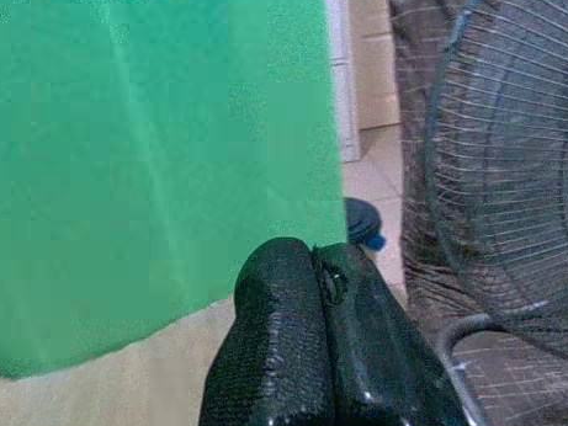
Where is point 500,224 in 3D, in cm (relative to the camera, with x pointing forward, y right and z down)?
(41.9, 17.9, 1.0)

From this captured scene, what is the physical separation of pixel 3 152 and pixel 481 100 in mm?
331

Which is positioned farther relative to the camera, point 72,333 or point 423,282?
point 423,282

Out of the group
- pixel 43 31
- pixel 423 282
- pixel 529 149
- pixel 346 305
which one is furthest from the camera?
pixel 423 282

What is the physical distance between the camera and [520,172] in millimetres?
395

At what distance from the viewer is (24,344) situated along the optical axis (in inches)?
11.12

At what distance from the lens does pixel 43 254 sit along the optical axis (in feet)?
0.850

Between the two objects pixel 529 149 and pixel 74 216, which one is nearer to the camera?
pixel 74 216

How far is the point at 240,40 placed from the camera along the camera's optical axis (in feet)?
0.747

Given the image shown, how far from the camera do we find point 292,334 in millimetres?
65

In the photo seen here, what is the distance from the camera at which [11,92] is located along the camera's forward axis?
223mm

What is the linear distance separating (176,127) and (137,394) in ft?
0.472

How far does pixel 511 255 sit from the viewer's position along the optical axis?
427 mm

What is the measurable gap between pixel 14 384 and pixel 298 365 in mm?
294

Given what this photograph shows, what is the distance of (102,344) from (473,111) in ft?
1.044

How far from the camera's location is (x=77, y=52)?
0.219 m

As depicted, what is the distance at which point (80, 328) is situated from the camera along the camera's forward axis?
0.926 ft

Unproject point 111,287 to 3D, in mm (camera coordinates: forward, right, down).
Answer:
(273, -96, 42)

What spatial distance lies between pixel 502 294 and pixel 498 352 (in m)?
0.179

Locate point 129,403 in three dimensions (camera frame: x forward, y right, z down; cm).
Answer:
(26.0, -8.2, 10.1)

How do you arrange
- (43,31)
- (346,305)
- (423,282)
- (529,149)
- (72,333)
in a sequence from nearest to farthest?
(346,305) < (43,31) < (72,333) < (529,149) < (423,282)

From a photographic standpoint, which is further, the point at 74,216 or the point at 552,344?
the point at 552,344

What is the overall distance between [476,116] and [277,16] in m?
0.230
